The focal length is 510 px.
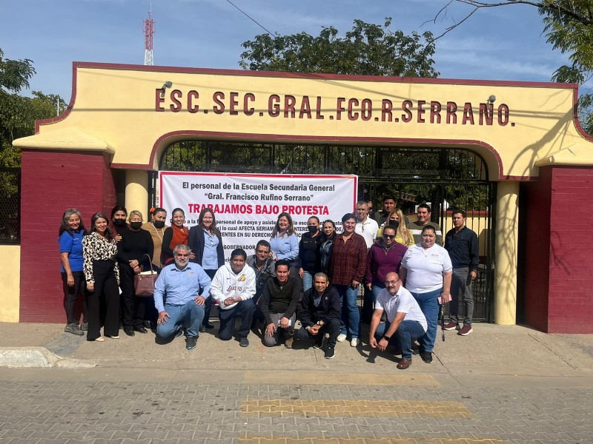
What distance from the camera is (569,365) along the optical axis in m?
6.41

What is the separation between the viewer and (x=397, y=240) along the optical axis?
23.1 feet

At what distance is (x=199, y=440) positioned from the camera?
4.05 m

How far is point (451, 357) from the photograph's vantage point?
257 inches

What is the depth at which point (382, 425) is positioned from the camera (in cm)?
443

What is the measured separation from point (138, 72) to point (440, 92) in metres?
4.56

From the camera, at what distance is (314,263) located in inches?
276

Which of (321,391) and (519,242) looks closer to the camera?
(321,391)

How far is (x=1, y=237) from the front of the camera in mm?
7457

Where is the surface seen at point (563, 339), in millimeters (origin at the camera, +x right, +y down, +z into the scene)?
(3797, 1670, 7289)

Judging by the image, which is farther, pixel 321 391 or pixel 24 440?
pixel 321 391

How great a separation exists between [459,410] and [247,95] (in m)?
5.18

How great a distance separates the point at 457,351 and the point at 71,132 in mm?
6127

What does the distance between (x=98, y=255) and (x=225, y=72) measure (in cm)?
325

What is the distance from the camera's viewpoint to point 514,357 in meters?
6.62

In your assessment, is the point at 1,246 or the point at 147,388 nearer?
the point at 147,388

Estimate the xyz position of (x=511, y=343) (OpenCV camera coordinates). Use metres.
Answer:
(2.96, 1.68, 7.05)

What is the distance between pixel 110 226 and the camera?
6.88 m

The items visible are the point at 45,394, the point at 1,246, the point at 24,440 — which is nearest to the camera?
the point at 24,440

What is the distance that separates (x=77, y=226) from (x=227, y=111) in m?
2.69

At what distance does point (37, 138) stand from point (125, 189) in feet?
4.57

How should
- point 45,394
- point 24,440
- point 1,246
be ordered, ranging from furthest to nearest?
point 1,246 > point 45,394 > point 24,440

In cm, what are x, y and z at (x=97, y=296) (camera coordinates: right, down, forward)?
(-255, 95, 657)
